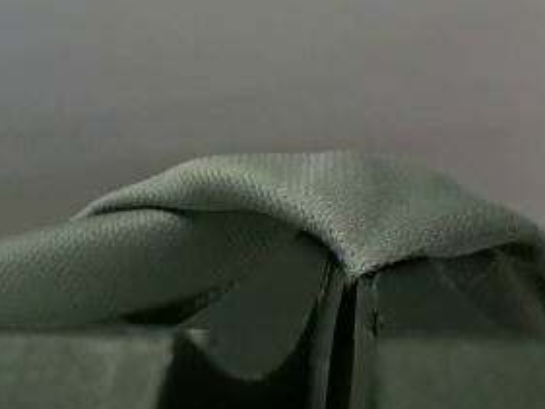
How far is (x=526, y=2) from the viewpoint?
0.324 meters

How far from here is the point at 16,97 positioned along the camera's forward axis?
39.3 centimetres

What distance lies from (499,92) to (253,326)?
11.80 inches

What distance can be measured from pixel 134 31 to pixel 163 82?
2.8 centimetres

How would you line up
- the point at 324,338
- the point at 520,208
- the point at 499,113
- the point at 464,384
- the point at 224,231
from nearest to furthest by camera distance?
the point at 464,384
the point at 324,338
the point at 224,231
the point at 499,113
the point at 520,208

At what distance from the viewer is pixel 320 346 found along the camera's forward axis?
0.078 meters

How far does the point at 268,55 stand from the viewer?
1.174 feet

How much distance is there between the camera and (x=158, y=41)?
1.188 ft

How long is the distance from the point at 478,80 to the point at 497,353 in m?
0.336

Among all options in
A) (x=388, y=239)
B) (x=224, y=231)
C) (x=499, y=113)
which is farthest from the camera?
(x=499, y=113)

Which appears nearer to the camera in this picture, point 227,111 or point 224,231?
point 224,231

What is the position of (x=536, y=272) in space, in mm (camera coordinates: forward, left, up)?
(133, -47, -12)

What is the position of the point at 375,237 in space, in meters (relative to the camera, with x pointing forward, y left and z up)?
(0.111, -0.015, -0.005)

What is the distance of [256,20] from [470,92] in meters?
0.107

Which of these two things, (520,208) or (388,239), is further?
(520,208)

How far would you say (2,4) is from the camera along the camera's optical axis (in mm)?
362

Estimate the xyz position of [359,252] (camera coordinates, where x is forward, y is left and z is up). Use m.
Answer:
(0.105, -0.012, -0.007)

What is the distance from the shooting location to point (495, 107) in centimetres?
35.8

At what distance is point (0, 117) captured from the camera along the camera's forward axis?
40.2 cm

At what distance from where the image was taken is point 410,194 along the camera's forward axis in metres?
0.126

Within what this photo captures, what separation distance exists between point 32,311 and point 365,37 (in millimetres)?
233

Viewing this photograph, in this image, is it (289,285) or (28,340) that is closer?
(28,340)

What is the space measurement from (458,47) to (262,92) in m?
0.097
